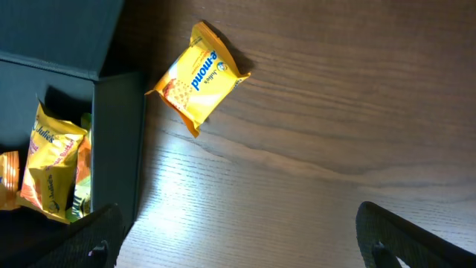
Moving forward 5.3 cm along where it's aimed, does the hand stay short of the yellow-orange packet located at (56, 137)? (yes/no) Yes.
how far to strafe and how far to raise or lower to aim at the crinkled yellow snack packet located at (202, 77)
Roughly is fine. 3 cm left, 3 cm up.
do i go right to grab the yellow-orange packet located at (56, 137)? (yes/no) No.
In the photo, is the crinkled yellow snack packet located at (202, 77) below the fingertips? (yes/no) No.
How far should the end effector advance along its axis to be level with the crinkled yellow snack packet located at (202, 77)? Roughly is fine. 13 cm.
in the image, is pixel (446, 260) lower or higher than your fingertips Lower.
